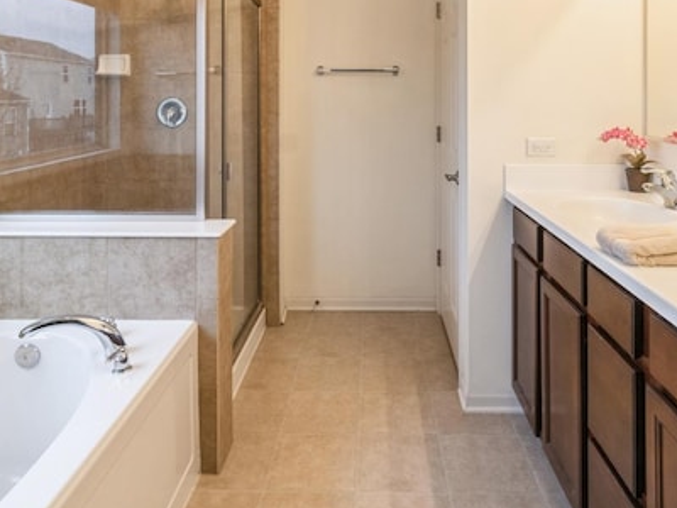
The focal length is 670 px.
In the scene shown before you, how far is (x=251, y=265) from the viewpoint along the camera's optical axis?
3.70 m

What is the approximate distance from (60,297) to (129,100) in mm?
954

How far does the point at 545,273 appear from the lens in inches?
84.0

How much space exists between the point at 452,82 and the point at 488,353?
1.40m

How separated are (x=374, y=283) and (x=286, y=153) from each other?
993 mm

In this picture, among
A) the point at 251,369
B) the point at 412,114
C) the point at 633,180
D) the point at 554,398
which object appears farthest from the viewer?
the point at 412,114

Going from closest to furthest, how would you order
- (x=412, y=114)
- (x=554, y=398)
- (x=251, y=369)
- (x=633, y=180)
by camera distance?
1. (x=554, y=398)
2. (x=633, y=180)
3. (x=251, y=369)
4. (x=412, y=114)

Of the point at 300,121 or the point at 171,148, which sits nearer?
the point at 171,148

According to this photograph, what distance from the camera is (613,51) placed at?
2.54 meters

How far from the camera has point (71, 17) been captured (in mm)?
2765

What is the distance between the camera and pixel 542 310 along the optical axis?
7.11ft

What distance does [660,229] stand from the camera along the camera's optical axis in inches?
60.8

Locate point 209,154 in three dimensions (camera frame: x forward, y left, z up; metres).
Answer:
(2.65, 0.51, 0.39)

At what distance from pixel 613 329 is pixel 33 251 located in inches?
71.0

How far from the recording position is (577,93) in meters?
2.57

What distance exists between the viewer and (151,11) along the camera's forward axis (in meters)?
2.68

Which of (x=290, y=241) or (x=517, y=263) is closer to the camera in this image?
(x=517, y=263)

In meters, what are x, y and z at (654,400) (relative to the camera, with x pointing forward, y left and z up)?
(1.28, -0.61, -0.28)

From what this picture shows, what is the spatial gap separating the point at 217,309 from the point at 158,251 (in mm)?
272

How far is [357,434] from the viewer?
2.60 m

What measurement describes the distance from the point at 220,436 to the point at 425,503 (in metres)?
0.74

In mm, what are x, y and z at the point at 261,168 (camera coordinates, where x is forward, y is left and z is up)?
(3912, 447, 501)

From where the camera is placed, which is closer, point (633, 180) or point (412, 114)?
point (633, 180)
